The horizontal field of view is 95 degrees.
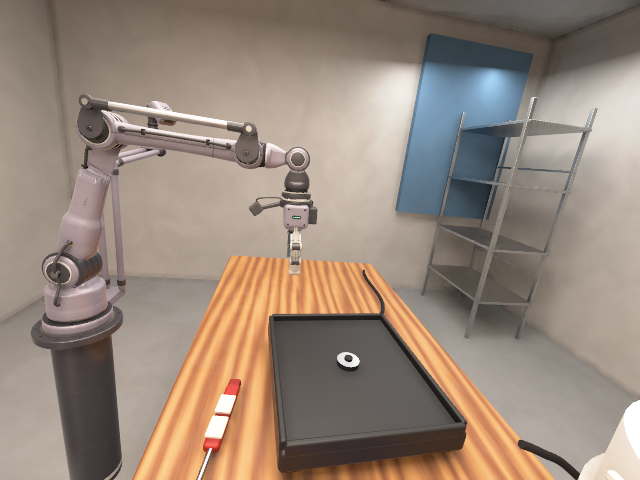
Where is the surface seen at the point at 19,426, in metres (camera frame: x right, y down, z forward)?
(-1.377, 0.854, 1.353)

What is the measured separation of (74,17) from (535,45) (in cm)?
403.7

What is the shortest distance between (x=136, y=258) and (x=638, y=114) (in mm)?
4313

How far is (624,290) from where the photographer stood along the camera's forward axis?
84.79 inches

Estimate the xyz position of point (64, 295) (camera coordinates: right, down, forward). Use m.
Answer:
(-0.543, 0.118, 0.628)

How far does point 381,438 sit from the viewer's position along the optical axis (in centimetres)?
57.2

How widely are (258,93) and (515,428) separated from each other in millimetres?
3045

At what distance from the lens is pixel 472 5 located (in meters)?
2.47

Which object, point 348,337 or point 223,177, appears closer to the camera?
point 348,337

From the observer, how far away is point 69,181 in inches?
102.94

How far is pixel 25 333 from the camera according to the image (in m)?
1.95

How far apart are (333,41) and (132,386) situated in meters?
2.97

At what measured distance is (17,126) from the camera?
6.737ft

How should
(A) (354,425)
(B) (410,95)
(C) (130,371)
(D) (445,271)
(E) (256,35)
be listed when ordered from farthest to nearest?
1. (D) (445,271)
2. (B) (410,95)
3. (E) (256,35)
4. (C) (130,371)
5. (A) (354,425)

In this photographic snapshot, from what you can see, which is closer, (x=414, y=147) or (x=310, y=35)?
(x=310, y=35)

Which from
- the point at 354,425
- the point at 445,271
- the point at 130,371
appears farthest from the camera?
the point at 445,271

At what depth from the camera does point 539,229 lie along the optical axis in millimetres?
2869

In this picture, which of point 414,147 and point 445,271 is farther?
point 445,271

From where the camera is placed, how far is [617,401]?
77.97 inches

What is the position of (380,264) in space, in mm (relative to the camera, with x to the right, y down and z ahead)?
(672, 272, 3281)

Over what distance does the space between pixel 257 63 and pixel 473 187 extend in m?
2.41

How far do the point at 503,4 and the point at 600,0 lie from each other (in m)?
0.65

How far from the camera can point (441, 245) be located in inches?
130.84
